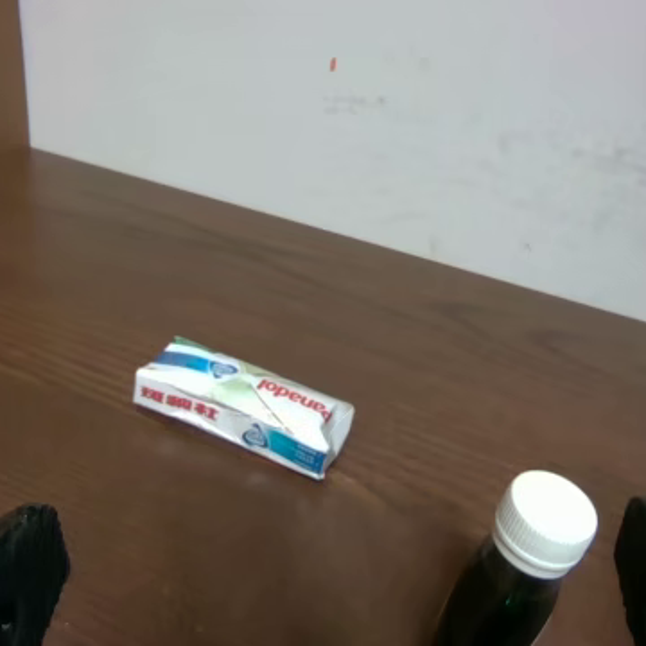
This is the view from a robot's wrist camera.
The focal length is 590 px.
The approach-axis offset between the TCP and the white cap is 2.6 inches.
The bottle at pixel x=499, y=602 is located 5.0 inches from the end effector's fingertips.
